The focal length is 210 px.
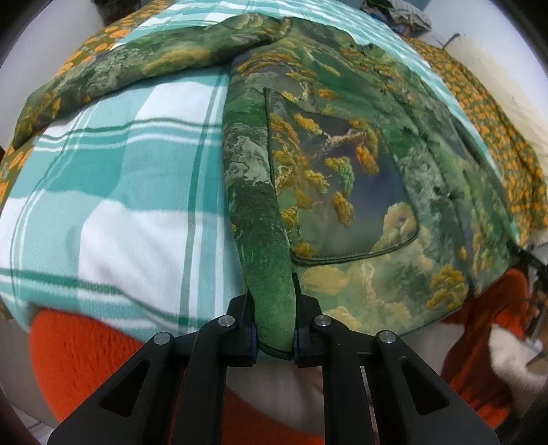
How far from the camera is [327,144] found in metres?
0.16

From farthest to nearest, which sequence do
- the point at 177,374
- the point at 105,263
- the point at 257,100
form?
1. the point at 257,100
2. the point at 105,263
3. the point at 177,374

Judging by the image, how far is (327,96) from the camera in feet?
0.62

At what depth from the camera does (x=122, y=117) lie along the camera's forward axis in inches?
6.45

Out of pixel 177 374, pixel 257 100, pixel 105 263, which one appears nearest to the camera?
pixel 177 374

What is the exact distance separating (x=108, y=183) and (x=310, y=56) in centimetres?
28.4

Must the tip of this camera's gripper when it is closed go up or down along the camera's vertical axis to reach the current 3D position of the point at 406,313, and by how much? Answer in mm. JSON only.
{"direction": "down", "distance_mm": 30}

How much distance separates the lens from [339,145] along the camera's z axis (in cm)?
15.8

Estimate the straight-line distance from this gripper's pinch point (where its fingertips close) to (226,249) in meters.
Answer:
0.04

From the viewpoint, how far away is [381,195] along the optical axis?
0.495 feet

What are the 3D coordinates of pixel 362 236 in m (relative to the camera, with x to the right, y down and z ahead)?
(0.063, 0.007, 0.137)

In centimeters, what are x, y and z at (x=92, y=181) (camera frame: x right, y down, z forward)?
(-15.9, -3.9, 13.4)

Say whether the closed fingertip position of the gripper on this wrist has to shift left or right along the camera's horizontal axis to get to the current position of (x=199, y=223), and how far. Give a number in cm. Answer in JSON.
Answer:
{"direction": "left", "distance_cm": 5.0}

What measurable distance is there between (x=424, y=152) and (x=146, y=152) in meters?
0.30

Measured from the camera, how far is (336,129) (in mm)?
167

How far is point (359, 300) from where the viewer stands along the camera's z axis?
0.399 ft

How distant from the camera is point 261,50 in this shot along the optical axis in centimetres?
19.7

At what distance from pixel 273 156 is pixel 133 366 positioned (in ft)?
0.45

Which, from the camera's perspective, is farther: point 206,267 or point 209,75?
point 209,75

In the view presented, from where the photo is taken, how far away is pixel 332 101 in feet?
0.61

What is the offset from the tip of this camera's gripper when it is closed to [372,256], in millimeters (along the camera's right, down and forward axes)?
(69, -13, 2)

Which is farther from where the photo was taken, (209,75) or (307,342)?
(209,75)

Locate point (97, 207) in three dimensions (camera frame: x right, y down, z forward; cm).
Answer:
(-13.9, -1.5, 12.5)

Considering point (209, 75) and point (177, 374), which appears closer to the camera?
point (177, 374)

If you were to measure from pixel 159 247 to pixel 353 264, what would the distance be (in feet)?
0.42

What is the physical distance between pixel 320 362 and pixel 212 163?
0.15 m

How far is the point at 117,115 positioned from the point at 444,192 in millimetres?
374
